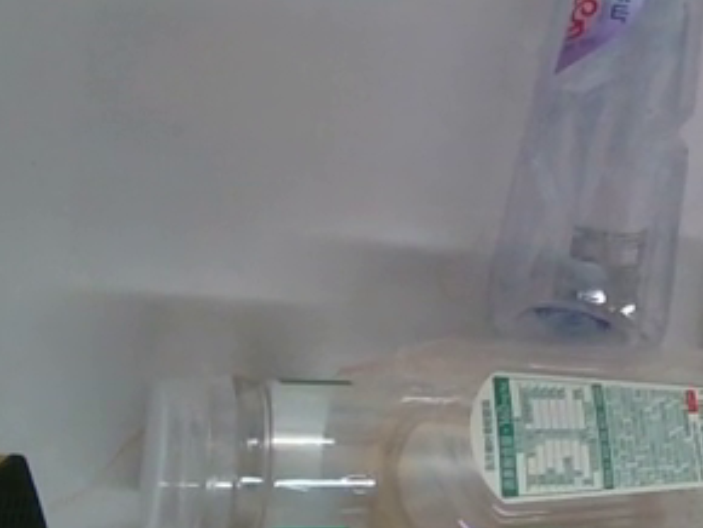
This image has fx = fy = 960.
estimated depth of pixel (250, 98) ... 314 mm
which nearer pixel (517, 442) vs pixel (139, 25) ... pixel (517, 442)
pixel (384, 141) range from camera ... 322 mm
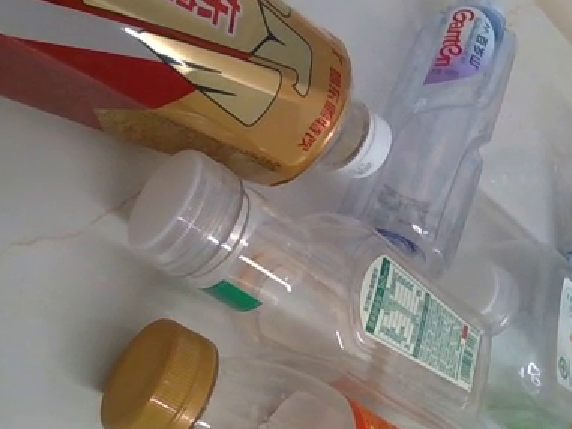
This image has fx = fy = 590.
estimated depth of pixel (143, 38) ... 159 mm
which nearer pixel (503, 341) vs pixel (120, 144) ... pixel (120, 144)
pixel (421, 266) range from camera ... 246 mm
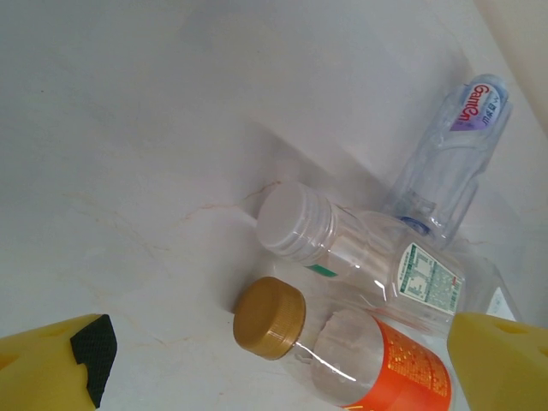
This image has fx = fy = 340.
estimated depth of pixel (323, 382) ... 186 mm
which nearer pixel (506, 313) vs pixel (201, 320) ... pixel (201, 320)
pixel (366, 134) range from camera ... 258 mm
